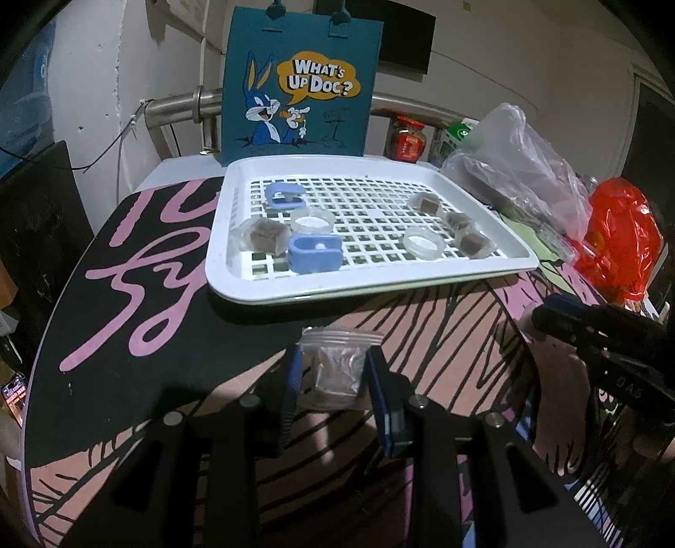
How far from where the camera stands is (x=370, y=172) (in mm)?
357

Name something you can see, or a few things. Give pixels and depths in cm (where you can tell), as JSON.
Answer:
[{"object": "red plastic bag", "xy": [620, 236]}, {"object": "white grid tray", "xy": [371, 286], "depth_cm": 15.5}, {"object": "blue cartoon tote bag", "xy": [302, 89], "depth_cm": 34.2}, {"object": "small clear zip bag", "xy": [336, 375]}]

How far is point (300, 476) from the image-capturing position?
3.97 inches

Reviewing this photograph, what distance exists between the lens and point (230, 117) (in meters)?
0.33

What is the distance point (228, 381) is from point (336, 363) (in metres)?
0.07

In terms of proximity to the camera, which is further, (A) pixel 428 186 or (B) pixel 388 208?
(A) pixel 428 186

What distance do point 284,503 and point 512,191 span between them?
0.52 metres

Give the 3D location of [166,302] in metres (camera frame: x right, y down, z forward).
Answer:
(-0.126, 0.013, 0.165)

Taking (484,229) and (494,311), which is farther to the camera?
(484,229)

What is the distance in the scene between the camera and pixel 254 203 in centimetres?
26.1

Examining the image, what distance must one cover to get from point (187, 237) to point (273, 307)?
12.7 centimetres

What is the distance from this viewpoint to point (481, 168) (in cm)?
38.5

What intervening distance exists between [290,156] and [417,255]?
0.22 metres

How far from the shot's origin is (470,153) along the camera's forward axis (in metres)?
0.41

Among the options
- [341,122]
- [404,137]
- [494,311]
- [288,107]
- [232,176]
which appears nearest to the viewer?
[494,311]

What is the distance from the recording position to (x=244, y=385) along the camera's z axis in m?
0.13

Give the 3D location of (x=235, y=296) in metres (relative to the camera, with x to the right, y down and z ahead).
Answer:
(-0.054, 0.006, 0.135)

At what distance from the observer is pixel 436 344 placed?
17.1 centimetres
